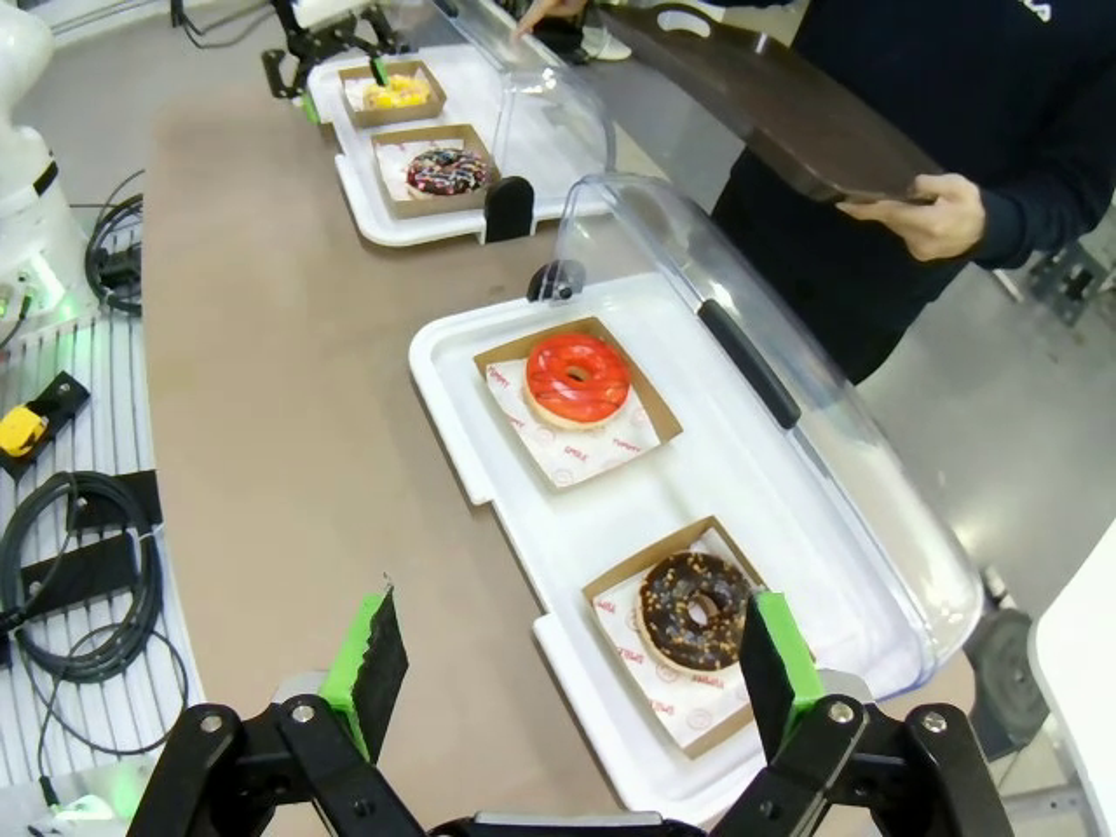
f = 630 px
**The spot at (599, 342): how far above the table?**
42 mm

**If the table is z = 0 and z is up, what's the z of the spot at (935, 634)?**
179 mm

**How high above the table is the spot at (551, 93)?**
167 mm

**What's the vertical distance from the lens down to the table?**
450 mm

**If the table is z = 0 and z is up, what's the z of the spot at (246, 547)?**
0 mm

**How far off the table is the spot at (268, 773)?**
341 mm

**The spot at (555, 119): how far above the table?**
136 mm

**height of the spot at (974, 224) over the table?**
257 mm

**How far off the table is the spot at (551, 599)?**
15 mm

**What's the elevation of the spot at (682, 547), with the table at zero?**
30 mm

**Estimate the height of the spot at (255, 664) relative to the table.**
0 mm

